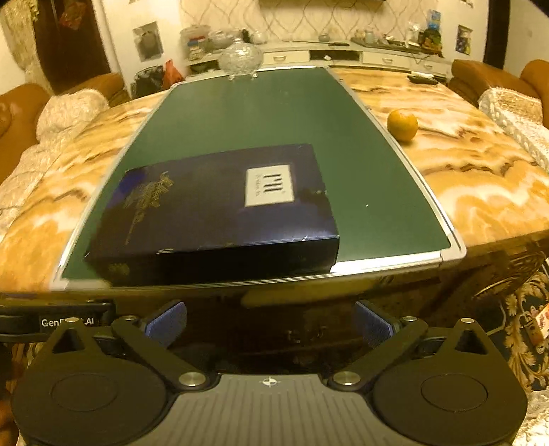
<question>camera-to-spot at pixel column 448, row 108 minus camera-to-spot at pixel column 348, row 122? Use cm. Just the number.</question>
<answer>11.7</answer>
<question>Which one is farther, camera-wise: the spot at pixel column 379, row 131 or the spot at pixel column 109, row 92?</question>
<answer>spot at pixel column 109, row 92</answer>
<question>distance the spot at pixel column 348, row 122 and the spot at pixel column 139, row 307
Use cm. Just the number.</question>
<answer>50.3</answer>
<question>Is the spot at pixel column 229, row 305 set back farther from the camera than the spot at pixel column 378, row 331? Write 1 for yes and 0 for no.</question>
<answer>1</answer>
<question>depth from camera for the spot at pixel column 139, row 307
Use cm. Just the number.</question>
<answer>29.8</answer>
<question>Please estimate how far the spot at pixel column 379, row 131 lies from the spot at pixel column 378, row 331. Use cm. Just the number.</question>
<answer>47.5</answer>
<question>What's the straight distance from the spot at pixel column 448, row 108 over to the spot at pixel column 229, row 305? Use cm. Just the number.</question>
<answer>80.6</answer>
